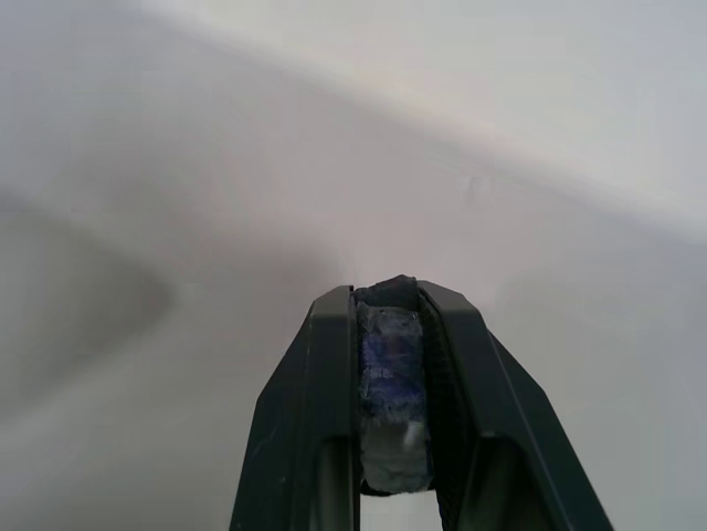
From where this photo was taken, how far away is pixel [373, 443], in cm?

About 6.6 centimetres.

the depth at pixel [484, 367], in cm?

About 6.3 centimetres.

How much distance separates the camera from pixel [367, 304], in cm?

About 8.4 centimetres.

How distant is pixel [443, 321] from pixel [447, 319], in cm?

About 0.1 centimetres.

